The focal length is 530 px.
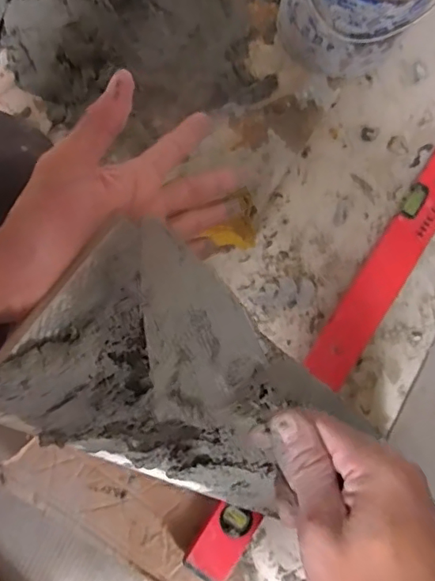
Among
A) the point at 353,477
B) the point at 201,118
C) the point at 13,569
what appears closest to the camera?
the point at 353,477

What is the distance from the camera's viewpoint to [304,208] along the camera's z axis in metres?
0.68

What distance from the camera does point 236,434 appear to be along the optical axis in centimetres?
42.4

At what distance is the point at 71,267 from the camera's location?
285 millimetres

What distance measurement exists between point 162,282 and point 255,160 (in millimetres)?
405

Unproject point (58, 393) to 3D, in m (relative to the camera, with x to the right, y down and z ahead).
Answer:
(-0.091, 0.057, 0.303)

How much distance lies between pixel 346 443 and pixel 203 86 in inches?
20.57

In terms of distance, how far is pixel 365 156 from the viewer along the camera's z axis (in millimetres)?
686

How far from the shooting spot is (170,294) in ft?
1.02

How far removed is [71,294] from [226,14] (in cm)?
54.9

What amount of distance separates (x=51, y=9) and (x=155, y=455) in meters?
0.56

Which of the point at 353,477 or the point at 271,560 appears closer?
the point at 353,477

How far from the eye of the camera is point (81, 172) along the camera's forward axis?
10.39 inches

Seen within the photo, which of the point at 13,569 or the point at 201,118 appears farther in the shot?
the point at 13,569

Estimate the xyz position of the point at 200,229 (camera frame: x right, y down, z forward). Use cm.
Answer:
(-1.2, -4.3, 35.4)

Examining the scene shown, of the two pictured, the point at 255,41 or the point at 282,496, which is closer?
the point at 282,496

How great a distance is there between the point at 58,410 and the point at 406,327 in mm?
484

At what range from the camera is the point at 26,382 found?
11.02 inches

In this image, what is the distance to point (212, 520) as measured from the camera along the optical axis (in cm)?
60.5

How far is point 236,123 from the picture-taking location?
0.67 meters

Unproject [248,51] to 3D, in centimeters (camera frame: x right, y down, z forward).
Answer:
(4.1, -31.7, 67.4)

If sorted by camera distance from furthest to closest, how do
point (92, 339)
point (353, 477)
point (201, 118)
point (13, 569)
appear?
point (13, 569) → point (201, 118) → point (92, 339) → point (353, 477)

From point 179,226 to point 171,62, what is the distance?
0.42 m
